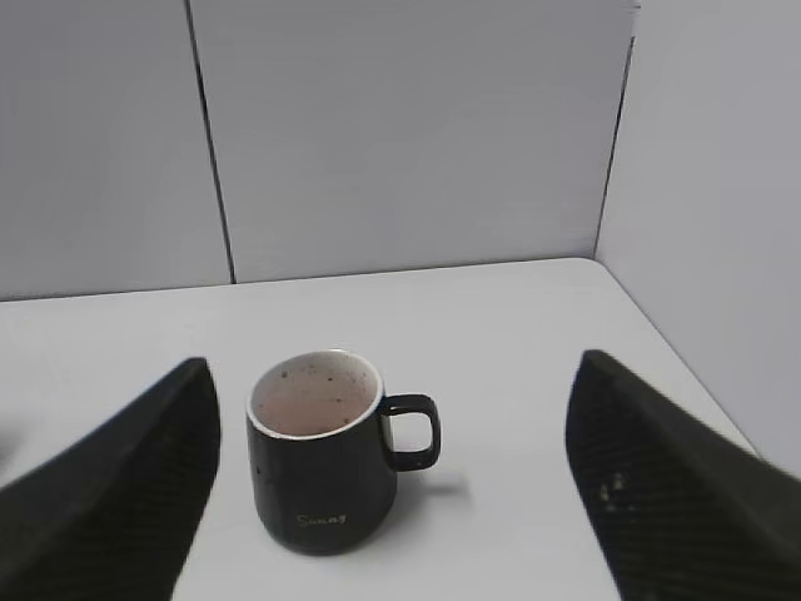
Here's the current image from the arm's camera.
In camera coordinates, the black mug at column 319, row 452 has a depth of 0.322 metres.
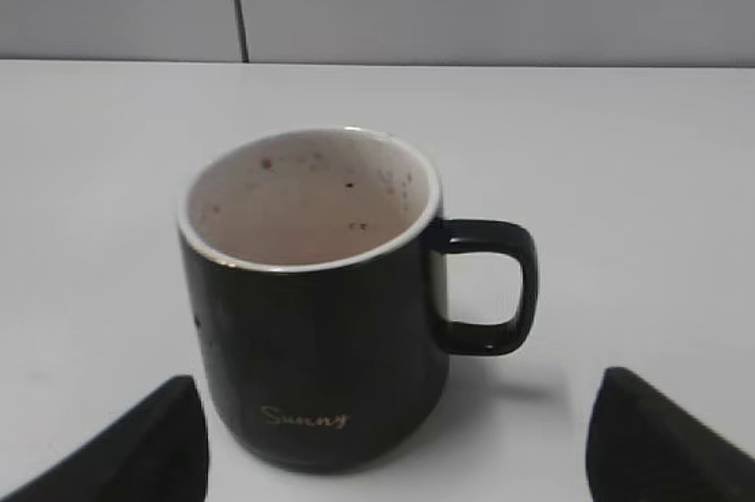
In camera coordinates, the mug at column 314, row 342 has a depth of 0.186 metres.
